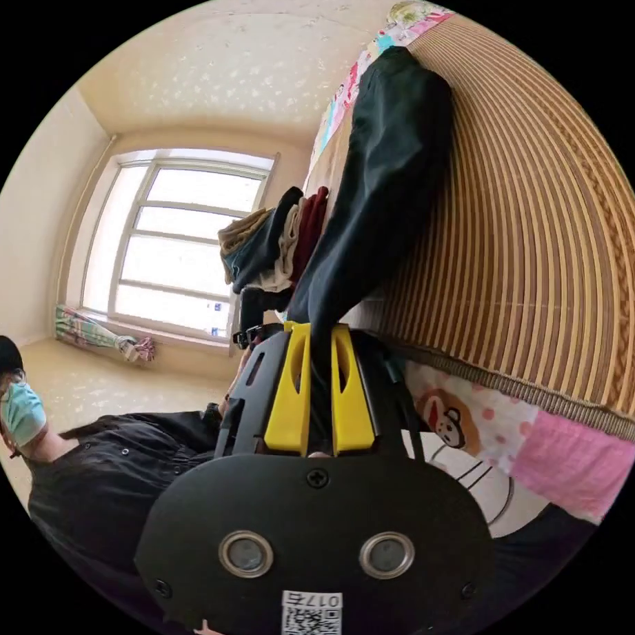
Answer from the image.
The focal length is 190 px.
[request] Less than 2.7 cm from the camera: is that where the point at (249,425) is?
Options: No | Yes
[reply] No
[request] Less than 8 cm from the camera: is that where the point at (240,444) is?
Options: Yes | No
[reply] Yes
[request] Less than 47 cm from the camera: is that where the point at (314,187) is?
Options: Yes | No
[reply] No
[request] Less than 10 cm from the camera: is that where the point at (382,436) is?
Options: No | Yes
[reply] Yes
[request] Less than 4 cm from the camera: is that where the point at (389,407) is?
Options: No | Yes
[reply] No
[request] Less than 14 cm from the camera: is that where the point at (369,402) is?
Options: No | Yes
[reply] Yes
